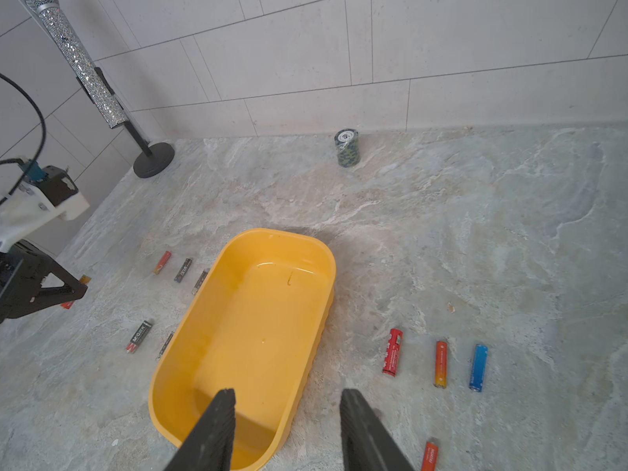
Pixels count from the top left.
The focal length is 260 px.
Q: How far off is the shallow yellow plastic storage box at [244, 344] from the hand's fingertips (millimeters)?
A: 280
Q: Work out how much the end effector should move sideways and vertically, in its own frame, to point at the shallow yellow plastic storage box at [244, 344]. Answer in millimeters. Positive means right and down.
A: (-59, 180)
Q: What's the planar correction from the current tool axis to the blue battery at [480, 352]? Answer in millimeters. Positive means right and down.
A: (199, 122)
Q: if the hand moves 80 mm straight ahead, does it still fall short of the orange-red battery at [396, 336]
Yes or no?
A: Yes.
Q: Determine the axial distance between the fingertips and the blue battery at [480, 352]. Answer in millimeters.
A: 139
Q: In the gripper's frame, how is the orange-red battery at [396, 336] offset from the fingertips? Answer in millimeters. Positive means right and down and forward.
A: (123, 129, 167)
